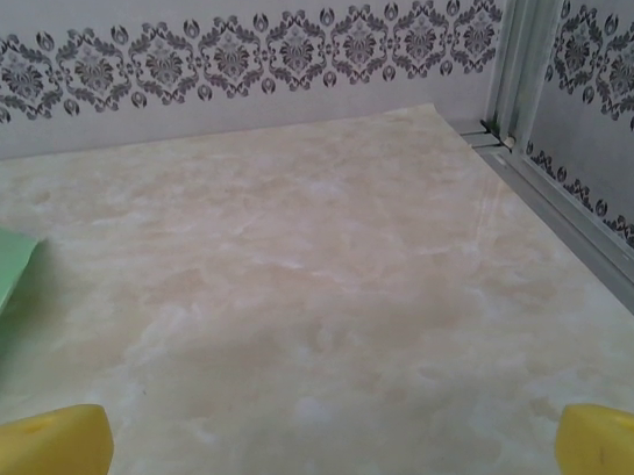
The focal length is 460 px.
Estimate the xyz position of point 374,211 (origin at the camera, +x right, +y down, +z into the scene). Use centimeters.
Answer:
(4.1, -1.8, 32.8)

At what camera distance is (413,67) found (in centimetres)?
42.1

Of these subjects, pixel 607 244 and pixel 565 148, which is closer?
pixel 607 244

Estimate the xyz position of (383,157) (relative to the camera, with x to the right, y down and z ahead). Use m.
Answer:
(0.057, -0.068, 0.390)

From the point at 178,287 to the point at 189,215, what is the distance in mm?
73

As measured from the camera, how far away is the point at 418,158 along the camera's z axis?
15.23 inches

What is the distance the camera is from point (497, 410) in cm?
20.5

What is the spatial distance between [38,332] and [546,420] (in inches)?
10.29

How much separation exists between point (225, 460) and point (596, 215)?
13.19 inches

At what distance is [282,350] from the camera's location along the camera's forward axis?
23.5 centimetres

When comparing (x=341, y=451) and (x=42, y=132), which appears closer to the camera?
(x=341, y=451)

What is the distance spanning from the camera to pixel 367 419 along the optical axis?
20.3 centimetres

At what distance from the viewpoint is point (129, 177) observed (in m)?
0.37

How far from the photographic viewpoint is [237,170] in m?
0.38

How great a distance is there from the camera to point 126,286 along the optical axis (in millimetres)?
276

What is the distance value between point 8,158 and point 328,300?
1.130ft

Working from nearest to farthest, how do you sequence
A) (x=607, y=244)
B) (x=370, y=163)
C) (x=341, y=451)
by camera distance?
(x=341, y=451) < (x=607, y=244) < (x=370, y=163)

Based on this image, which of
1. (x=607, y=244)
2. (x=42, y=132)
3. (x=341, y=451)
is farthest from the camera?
(x=42, y=132)

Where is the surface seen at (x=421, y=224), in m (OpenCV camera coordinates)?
(0.073, -0.009, 0.316)

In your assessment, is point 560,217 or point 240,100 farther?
point 240,100

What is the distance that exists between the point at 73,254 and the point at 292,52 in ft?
0.79

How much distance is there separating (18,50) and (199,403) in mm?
336

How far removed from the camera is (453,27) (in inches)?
15.86
